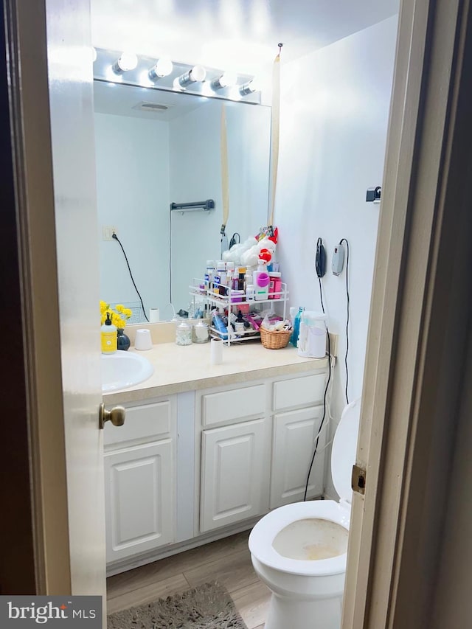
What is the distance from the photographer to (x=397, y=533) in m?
0.85

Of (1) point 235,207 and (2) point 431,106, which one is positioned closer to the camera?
(2) point 431,106

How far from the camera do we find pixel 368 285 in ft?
6.49

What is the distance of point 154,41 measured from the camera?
2.05m

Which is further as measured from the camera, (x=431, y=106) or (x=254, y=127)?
(x=254, y=127)

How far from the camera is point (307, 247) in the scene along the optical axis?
2.30 m

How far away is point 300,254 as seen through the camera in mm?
2355

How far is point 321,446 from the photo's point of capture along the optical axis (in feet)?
7.39

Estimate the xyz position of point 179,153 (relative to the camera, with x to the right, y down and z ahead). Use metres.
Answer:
(-0.27, -0.78, 2.25)

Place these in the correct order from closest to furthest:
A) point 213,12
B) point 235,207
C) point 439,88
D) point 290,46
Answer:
point 439,88, point 213,12, point 290,46, point 235,207

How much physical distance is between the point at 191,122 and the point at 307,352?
4.10ft

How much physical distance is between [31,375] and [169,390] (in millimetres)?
1300

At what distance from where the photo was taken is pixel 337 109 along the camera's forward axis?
2.05m

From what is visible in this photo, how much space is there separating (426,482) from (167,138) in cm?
189

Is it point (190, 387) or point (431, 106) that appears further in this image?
point (190, 387)

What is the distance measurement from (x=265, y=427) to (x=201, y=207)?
114 centimetres

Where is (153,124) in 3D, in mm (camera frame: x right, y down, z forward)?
(-383, -884, 2162)

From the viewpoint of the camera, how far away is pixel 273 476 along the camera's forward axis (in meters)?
2.13

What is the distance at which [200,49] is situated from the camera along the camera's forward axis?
7.06 ft

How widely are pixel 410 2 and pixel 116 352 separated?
5.49 ft

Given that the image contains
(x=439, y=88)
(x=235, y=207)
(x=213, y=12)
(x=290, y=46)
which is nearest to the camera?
(x=439, y=88)

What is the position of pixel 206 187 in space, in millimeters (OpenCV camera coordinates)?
(-150, -652, 2383)

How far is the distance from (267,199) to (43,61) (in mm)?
2027
